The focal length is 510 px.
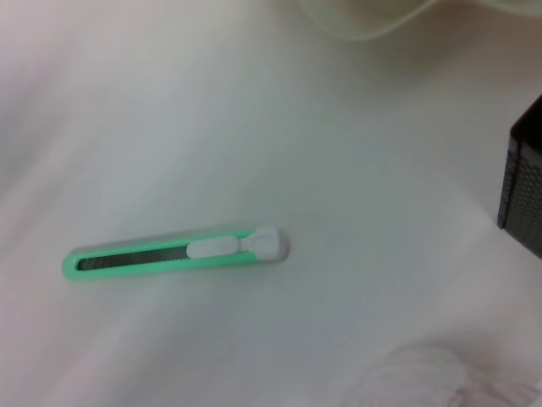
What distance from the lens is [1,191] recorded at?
0.318 m

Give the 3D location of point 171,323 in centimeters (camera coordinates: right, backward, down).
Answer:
(-5.2, -25.6, 5.9)

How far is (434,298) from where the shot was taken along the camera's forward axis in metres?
0.215

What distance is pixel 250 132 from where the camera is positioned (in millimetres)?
266

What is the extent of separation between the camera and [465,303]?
0.211 metres

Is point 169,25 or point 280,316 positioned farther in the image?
point 169,25

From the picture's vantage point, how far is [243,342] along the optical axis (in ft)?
0.789

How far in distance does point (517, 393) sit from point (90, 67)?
28.4 cm

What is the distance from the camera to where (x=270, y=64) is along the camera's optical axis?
0.887 feet

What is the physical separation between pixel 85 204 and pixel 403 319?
0.185 meters

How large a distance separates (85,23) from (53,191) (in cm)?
10.9

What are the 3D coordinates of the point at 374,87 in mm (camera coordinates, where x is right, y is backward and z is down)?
(47, -246, -56)

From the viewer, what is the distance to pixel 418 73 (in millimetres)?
240

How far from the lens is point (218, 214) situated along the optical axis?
0.856 ft

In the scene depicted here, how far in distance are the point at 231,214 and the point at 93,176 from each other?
0.093 meters

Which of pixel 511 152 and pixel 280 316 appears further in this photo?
pixel 280 316

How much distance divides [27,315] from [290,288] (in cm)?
15.6

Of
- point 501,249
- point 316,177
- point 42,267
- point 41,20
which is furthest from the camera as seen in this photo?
point 41,20

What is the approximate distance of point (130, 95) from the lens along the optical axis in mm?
300

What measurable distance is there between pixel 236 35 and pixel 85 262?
14.8 centimetres

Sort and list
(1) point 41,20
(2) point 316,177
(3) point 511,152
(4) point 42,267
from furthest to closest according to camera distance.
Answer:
(1) point 41,20, (4) point 42,267, (2) point 316,177, (3) point 511,152

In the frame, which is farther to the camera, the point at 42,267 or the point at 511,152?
the point at 42,267

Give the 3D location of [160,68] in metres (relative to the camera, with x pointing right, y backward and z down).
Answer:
(-0.067, -0.296, -0.079)
